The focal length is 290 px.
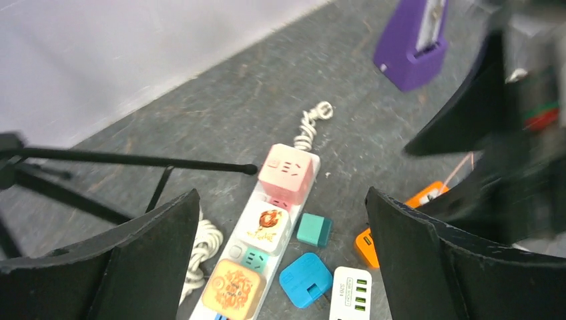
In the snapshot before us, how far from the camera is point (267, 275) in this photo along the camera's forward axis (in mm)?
392

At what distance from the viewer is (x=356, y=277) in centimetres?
37.8

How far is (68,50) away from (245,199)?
0.38 m

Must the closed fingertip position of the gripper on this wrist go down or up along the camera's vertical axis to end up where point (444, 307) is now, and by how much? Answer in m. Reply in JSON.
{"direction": "down", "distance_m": 0.021}

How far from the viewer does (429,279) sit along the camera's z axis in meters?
0.09

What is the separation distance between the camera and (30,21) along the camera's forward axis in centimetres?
42.2

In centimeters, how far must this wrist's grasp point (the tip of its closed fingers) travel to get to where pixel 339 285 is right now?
27.6

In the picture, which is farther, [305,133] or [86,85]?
[86,85]

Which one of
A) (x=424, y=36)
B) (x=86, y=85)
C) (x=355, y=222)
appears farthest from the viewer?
(x=86, y=85)

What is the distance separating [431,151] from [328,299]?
0.26 meters

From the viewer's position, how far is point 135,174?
0.52m

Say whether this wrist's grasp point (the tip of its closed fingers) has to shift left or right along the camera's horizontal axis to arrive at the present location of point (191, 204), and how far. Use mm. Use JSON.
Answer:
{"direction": "left", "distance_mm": 42}

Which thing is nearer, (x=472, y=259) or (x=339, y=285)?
(x=472, y=259)

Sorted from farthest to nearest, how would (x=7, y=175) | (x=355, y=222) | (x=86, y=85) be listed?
(x=86, y=85) → (x=355, y=222) → (x=7, y=175)

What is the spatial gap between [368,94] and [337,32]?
18.4cm

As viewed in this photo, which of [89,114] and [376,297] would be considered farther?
[89,114]

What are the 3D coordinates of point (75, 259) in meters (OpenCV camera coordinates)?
(-0.048, 0.022, 0.064)

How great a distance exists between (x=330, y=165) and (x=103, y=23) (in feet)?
1.46

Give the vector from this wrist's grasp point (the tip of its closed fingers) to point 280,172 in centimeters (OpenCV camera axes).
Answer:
(-0.8, -0.3, 24.4)

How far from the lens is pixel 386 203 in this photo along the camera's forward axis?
0.12 meters

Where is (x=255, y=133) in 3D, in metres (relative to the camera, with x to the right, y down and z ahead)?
(-0.059, -0.051, 0.534)

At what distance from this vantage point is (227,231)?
0.46 meters

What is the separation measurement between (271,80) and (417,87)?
0.920 ft

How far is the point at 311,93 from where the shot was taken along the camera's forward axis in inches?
22.16

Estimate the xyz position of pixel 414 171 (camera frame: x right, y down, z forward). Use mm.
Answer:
(204, 17, 467)

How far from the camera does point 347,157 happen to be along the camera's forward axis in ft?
1.61

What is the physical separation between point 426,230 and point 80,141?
2.198 ft
